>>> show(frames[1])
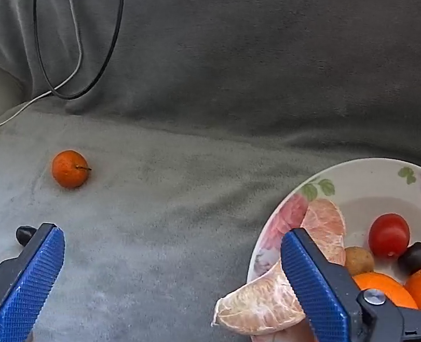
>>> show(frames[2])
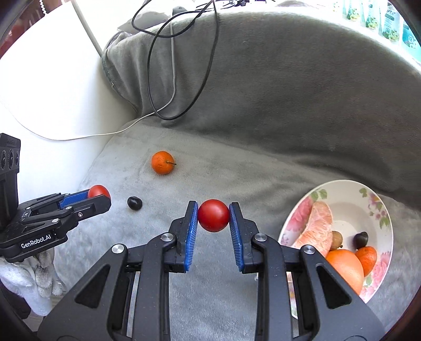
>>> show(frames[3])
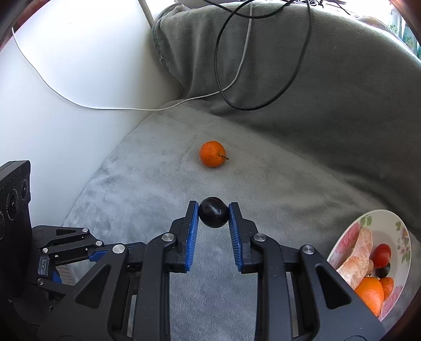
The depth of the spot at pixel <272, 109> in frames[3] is 22.7 centimeters.
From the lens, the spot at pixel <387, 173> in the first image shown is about 21.3 centimeters away.
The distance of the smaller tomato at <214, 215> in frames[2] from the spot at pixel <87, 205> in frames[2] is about 12.1 centimeters.
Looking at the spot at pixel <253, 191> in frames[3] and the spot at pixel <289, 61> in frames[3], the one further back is the spot at pixel <253, 191> in frames[3].
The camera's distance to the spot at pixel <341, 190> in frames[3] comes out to 16.4 centimeters.
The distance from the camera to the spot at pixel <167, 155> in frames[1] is 29.4 centimeters.
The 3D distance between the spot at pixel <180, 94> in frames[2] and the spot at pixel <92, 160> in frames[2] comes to 27.5 centimeters.
